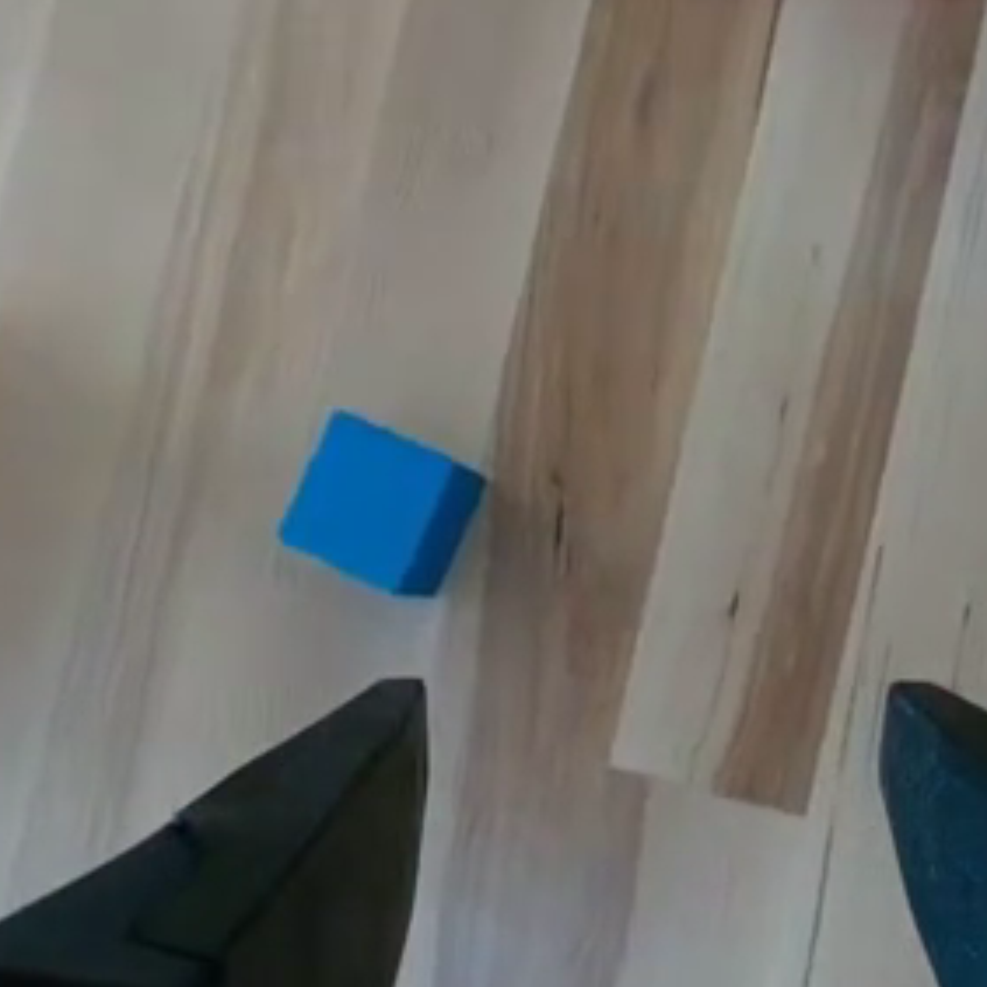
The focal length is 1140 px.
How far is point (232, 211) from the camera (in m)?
0.274
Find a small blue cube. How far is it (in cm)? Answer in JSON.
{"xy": [379, 512], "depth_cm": 23.4}
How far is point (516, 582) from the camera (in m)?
0.259
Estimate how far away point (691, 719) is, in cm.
25.2
